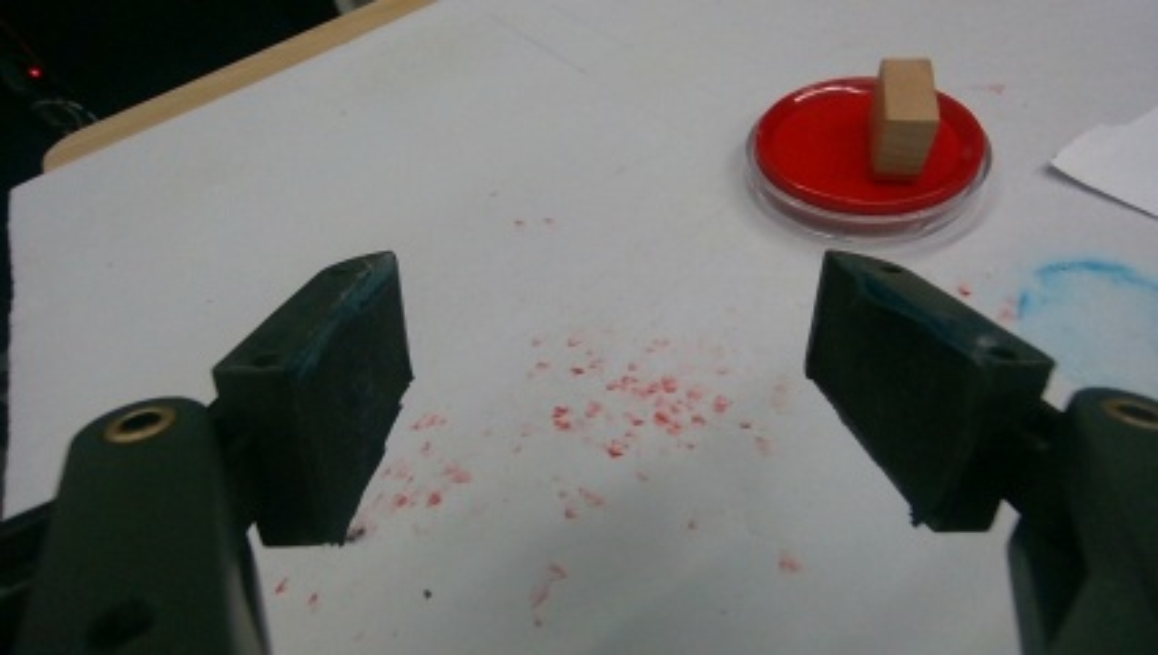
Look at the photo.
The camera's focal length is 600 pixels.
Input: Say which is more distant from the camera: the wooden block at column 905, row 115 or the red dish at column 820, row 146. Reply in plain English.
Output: Between the wooden block at column 905, row 115 and the red dish at column 820, row 146, the greater distance from the camera belongs to the red dish.
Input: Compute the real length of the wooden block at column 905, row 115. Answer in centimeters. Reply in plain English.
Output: Tip to tip, the wooden block at column 905, row 115 measures about 4.0 cm.
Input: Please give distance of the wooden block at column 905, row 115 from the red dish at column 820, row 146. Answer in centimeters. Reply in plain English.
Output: In the real scene, the wooden block at column 905, row 115 and the red dish at column 820, row 146 are separated by 3.7 cm, point to point.
